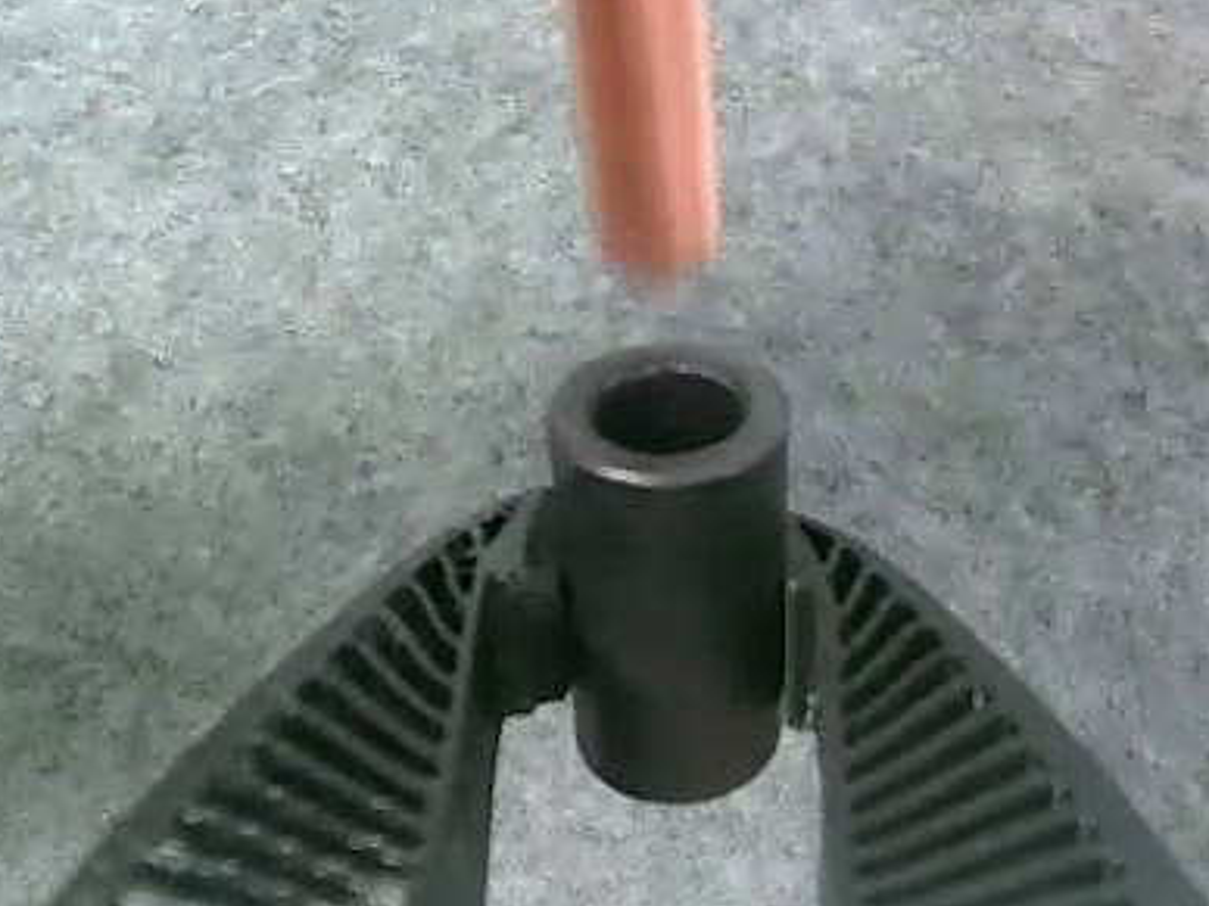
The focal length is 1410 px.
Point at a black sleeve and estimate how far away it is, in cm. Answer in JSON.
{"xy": [665, 568], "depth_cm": 11.5}
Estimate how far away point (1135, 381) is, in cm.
25.0
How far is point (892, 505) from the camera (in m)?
0.242
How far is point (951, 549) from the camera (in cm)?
23.8
